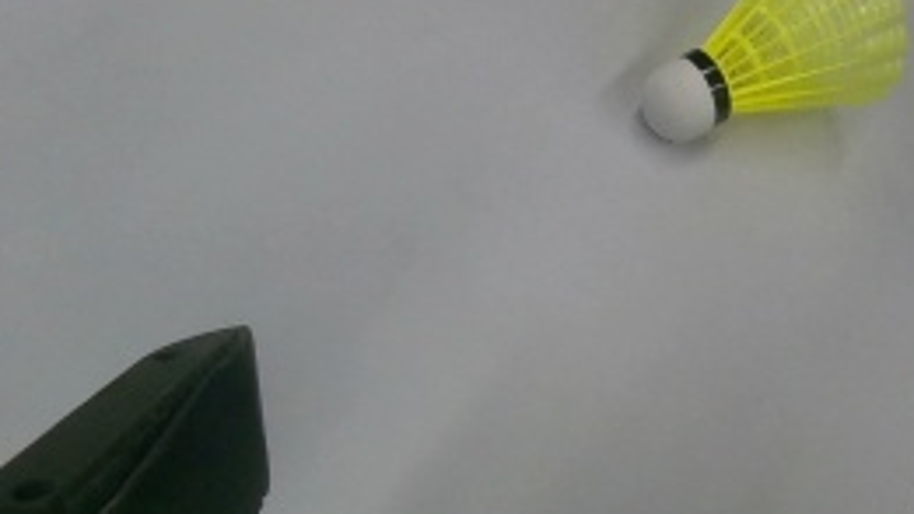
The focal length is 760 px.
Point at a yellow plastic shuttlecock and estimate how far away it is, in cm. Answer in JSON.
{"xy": [807, 43], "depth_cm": 24.5}
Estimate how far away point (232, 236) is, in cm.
21.1
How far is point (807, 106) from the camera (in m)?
0.26
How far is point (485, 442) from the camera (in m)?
0.21
